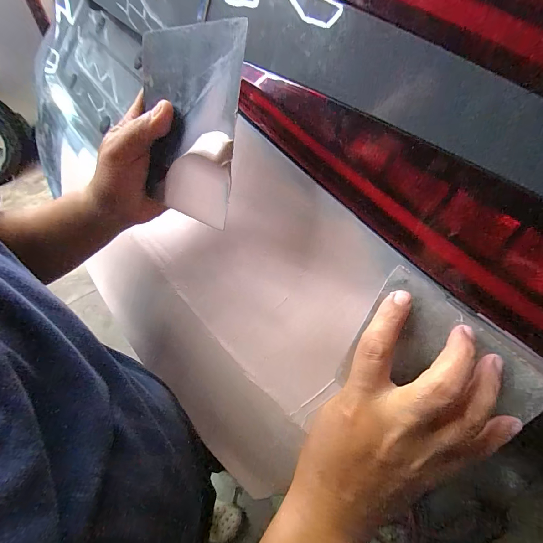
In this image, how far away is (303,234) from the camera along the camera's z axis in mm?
299

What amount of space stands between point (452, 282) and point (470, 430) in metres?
0.103

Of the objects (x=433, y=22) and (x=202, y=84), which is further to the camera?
(x=202, y=84)

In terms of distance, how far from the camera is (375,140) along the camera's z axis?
0.769 ft

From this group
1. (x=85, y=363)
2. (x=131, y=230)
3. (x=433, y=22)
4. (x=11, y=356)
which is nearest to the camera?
(x=433, y=22)

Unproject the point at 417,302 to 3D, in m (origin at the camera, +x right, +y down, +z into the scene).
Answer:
(0.109, 0.023, 0.237)

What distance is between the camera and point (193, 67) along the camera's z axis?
0.767 feet

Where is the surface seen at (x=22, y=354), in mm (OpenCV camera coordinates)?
(-184, 62, 225)

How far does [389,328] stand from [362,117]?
0.153 metres

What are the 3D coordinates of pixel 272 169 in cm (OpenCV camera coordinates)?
(0.1, -9.7, 29.8)

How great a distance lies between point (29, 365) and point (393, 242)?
0.968ft

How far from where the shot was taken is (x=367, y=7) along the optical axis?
212mm

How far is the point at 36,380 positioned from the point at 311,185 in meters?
0.268

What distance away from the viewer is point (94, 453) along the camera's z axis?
0.836ft

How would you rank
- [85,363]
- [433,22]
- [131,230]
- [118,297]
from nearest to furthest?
[433,22]
[85,363]
[131,230]
[118,297]

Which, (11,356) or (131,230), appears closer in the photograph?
(11,356)

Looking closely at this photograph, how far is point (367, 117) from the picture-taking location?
0.231m

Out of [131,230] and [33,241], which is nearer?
[33,241]

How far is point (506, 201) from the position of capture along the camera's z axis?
21.6 centimetres

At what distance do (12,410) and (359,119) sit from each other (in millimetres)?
319

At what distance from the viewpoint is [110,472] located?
264mm

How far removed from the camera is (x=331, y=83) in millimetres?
239

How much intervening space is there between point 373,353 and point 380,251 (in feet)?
0.301
